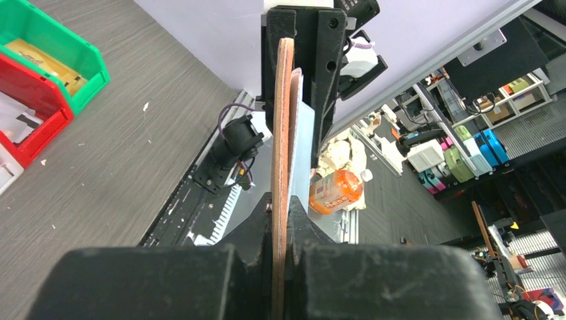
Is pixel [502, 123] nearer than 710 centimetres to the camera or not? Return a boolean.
True
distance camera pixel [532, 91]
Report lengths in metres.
Around 4.131 metres
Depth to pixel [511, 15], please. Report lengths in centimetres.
Around 64.3 centimetres
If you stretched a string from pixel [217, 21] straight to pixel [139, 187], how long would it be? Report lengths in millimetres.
Around 506 millimetres
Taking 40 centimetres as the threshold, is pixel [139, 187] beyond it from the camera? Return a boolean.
True
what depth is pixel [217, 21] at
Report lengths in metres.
Around 0.783 metres
